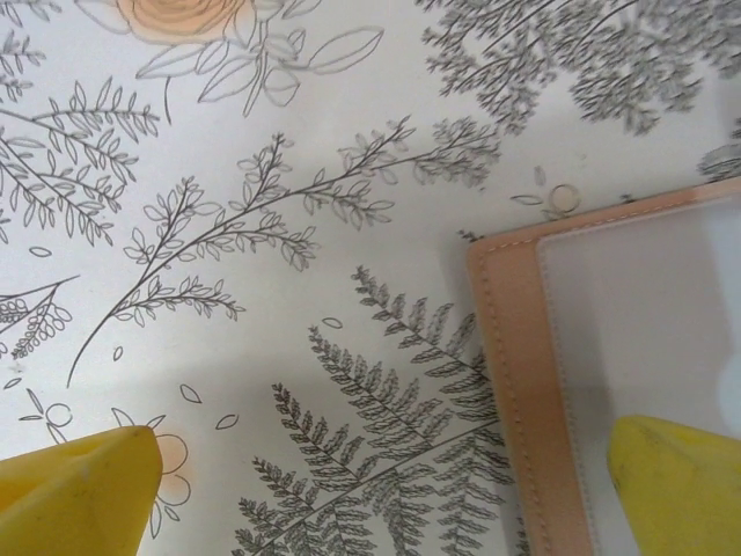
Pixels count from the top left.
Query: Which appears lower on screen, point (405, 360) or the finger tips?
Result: the finger tips
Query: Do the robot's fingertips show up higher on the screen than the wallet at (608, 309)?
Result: no
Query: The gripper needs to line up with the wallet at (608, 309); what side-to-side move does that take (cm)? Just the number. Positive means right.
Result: 5.9
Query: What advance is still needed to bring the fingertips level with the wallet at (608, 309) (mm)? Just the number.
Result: 33
